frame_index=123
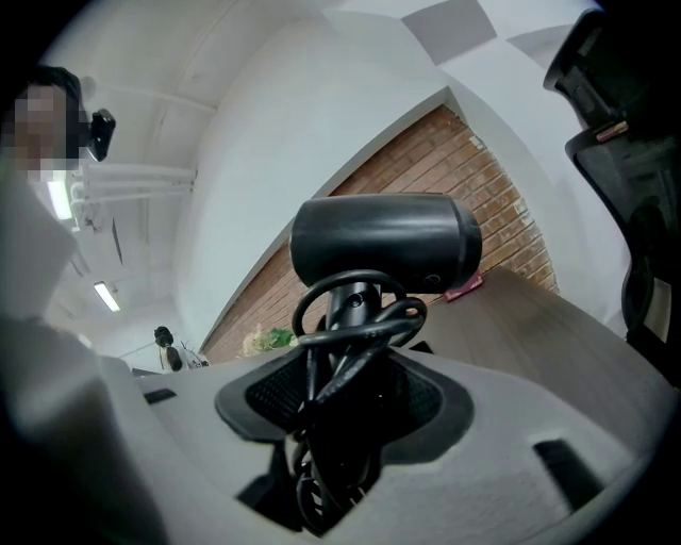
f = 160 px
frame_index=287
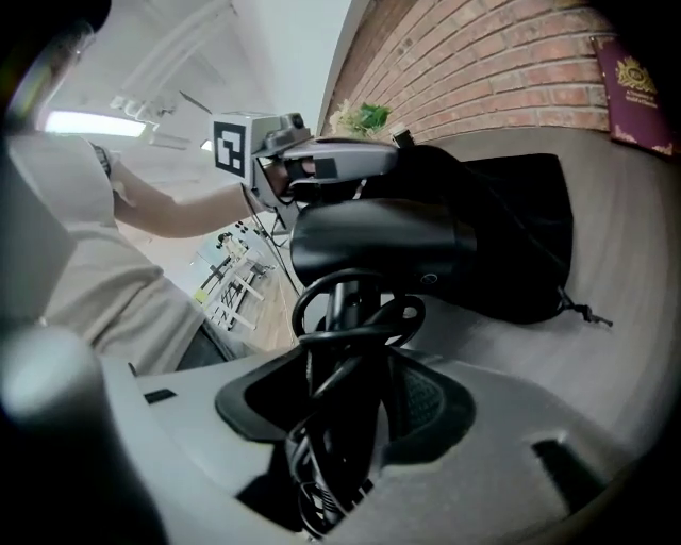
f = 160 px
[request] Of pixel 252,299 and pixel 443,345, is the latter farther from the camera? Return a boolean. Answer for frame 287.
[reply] false
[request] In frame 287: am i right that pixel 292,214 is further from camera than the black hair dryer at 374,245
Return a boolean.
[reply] true
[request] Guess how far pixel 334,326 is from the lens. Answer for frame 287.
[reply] Depth: 94 millimeters.
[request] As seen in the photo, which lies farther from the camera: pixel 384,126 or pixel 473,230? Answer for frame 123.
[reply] That's pixel 384,126.
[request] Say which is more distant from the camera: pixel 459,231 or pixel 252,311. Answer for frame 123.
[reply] Pixel 252,311 is the farther one.
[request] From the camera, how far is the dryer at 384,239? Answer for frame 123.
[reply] Roughly 97 millimeters from the viewpoint.
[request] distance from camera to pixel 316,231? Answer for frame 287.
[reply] Estimated at 100 millimeters.
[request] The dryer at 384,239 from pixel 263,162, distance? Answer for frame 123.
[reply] The distance is about 989 millimeters.
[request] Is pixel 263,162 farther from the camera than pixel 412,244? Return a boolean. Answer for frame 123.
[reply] true
